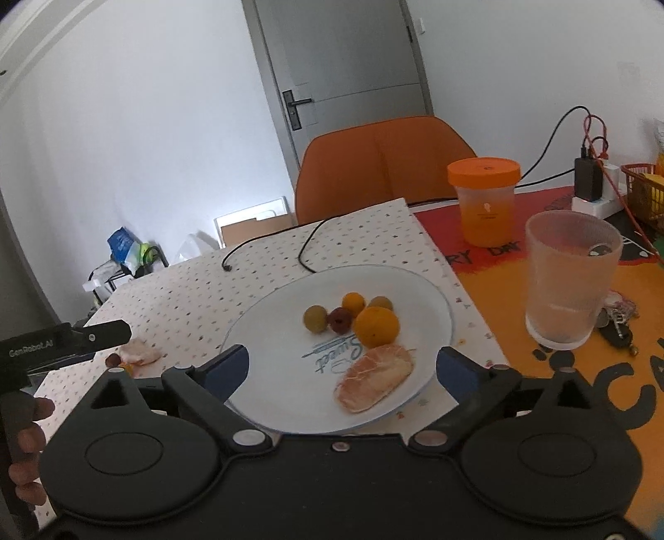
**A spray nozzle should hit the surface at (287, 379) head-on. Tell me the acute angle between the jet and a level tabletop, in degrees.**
83 degrees

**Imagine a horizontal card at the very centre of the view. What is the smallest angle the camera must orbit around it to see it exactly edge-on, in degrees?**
29 degrees

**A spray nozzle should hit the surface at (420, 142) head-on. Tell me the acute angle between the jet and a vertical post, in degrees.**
64 degrees

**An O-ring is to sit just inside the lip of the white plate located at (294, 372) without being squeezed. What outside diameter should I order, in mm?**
191mm

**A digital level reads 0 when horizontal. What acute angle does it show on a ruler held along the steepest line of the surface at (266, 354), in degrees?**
35 degrees

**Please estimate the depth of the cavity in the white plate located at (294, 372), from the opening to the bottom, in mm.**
33mm

